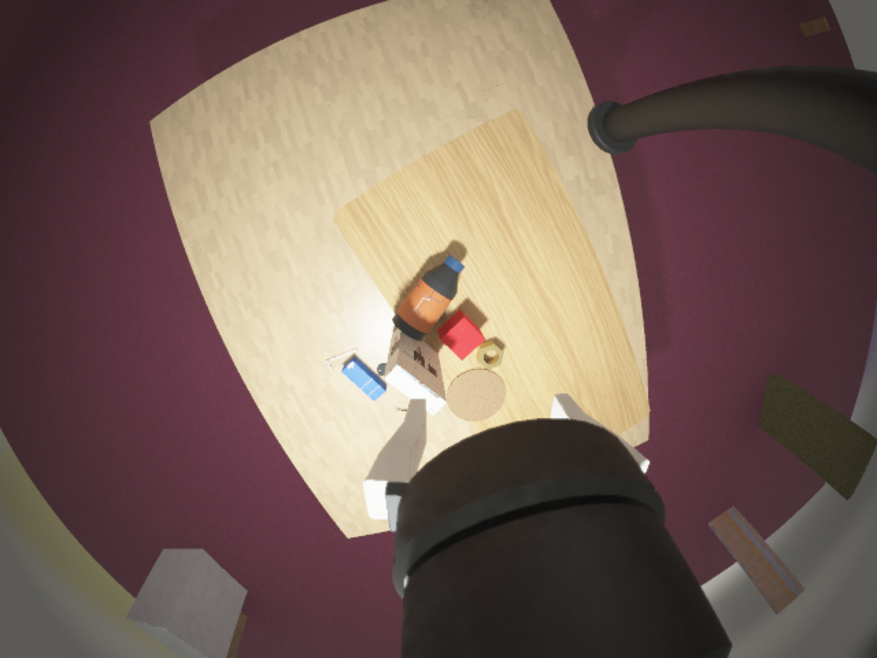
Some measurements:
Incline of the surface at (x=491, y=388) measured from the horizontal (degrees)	0
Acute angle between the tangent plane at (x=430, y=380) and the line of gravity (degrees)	1
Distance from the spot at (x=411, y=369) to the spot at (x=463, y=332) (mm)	120
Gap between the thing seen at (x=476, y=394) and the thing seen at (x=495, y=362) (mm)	8
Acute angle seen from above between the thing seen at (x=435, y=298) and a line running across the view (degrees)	55
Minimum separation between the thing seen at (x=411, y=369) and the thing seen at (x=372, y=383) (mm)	68
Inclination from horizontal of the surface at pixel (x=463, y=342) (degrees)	0
